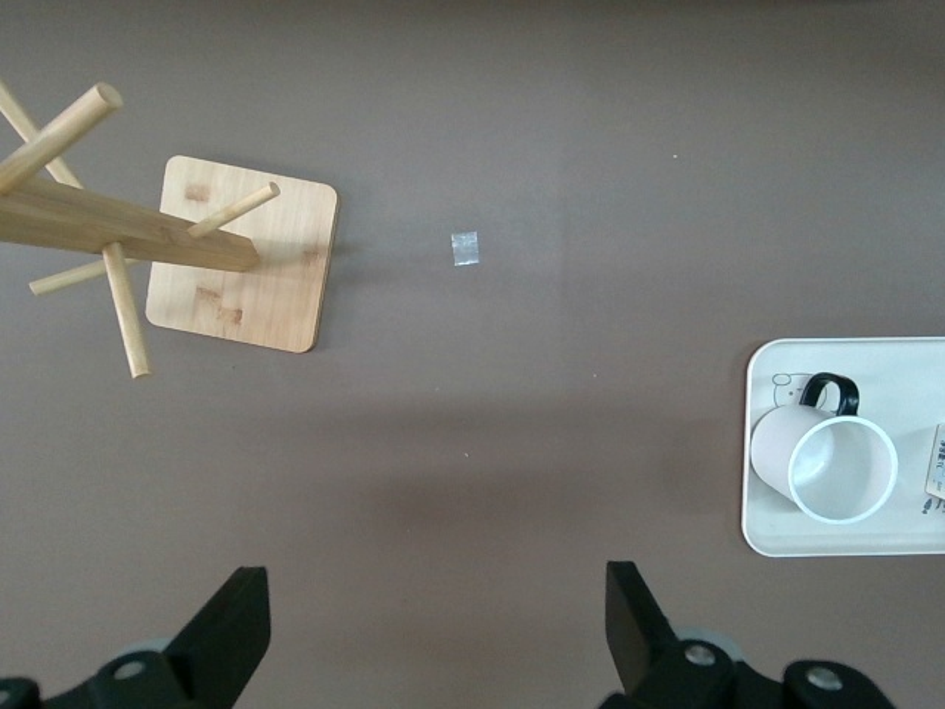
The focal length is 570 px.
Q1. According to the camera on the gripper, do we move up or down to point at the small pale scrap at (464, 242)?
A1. up

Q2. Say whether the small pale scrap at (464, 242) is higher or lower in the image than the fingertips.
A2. higher

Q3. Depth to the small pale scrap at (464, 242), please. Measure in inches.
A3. 21.5

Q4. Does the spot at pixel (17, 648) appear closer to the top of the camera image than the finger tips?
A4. no

